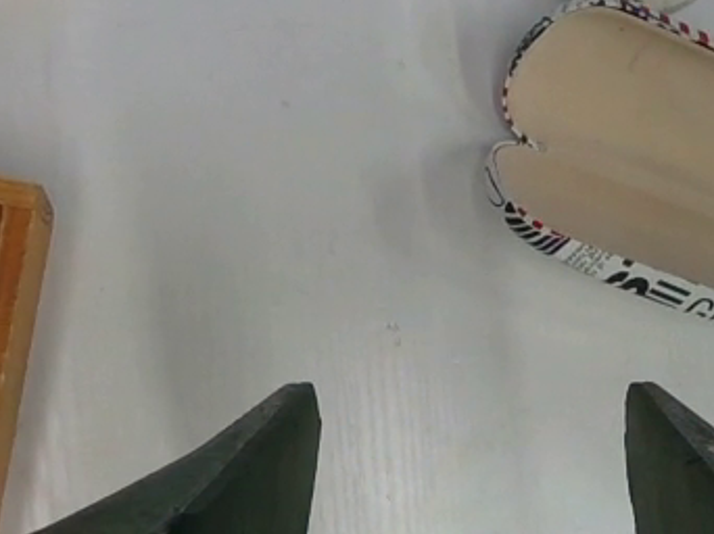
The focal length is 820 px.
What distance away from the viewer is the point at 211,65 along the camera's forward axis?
0.269m

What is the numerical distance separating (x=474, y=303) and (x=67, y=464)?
13.8 cm

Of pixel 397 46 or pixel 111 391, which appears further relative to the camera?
pixel 397 46

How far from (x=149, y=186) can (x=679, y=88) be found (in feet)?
0.596

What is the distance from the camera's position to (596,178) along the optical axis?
293 mm

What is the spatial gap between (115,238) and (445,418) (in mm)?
121

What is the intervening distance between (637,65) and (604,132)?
0.030 meters

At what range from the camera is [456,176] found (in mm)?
288

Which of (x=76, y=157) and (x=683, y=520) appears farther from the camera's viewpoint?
(x=76, y=157)

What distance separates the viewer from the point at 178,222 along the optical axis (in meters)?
0.263

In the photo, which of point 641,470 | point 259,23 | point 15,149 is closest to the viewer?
point 641,470

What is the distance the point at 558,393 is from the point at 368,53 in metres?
0.138

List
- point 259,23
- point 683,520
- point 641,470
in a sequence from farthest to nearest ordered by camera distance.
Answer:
point 259,23
point 641,470
point 683,520

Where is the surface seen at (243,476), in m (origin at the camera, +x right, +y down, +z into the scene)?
(-0.014, 0.026, 0.103)

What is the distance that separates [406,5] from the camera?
0.944 feet

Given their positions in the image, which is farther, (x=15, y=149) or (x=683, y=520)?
(x=15, y=149)

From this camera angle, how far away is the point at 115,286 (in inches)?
10.11

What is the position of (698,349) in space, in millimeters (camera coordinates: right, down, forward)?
(136, 33, 310)

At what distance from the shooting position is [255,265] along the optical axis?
0.268m

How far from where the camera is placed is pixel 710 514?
0.286 ft

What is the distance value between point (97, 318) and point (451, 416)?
11.8cm

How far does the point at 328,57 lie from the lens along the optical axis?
11.00 inches

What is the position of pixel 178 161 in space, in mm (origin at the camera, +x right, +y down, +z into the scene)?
(-54, -32, 264)
